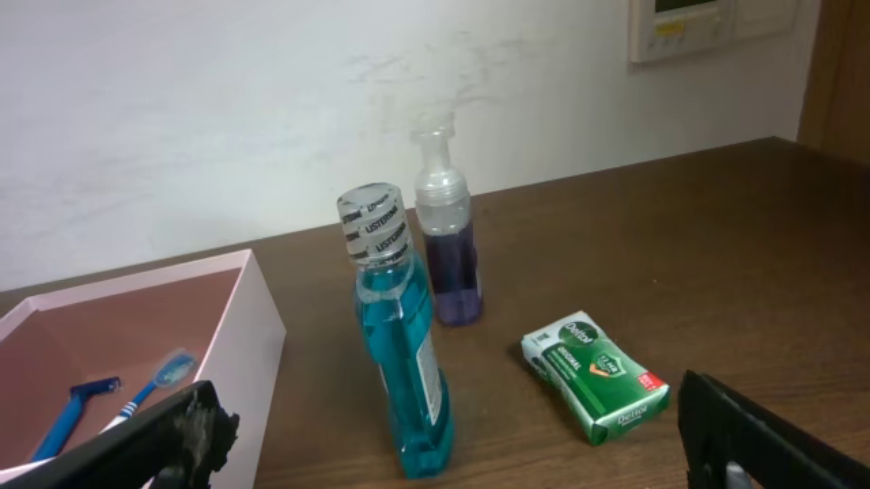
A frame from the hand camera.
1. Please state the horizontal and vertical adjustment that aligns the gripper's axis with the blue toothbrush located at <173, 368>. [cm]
Left: 23cm, then down: 19cm.
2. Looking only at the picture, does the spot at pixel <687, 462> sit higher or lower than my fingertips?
Lower.
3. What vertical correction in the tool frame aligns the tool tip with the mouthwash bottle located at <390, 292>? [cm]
Down: 4cm.
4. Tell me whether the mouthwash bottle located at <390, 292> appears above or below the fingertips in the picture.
Above.
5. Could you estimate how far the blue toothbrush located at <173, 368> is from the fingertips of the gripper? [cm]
38cm.
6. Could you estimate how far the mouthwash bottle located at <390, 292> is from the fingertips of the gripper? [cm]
12cm.
